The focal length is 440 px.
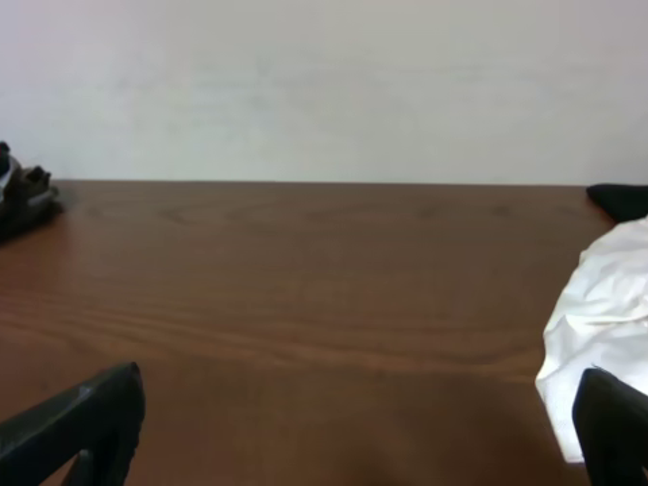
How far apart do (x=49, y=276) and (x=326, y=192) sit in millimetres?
330

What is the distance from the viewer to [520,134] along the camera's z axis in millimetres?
545

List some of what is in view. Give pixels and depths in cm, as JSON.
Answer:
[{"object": "white wall", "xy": [363, 81], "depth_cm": 55.5}]

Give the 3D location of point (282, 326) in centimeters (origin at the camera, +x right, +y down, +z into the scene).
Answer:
(-3.3, 6.9, 36.9)

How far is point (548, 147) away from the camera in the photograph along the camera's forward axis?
54.6cm

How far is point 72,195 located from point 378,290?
500 millimetres

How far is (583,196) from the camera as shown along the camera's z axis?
0.531m

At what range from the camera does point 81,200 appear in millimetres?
641

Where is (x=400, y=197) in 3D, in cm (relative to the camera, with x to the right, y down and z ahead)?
(10.0, -5.9, 56.7)

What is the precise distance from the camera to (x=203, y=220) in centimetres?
55.5

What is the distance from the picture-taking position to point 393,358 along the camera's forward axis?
0.326m

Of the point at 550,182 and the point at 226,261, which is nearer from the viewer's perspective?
the point at 226,261

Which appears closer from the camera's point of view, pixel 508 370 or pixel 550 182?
pixel 508 370

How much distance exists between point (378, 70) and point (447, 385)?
40.0cm

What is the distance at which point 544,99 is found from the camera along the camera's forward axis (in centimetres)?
51.8

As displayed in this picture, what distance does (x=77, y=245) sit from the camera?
52.5 centimetres

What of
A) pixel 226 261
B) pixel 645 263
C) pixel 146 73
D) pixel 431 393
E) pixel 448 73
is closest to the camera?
pixel 431 393

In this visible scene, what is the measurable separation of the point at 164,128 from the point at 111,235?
19.0 centimetres
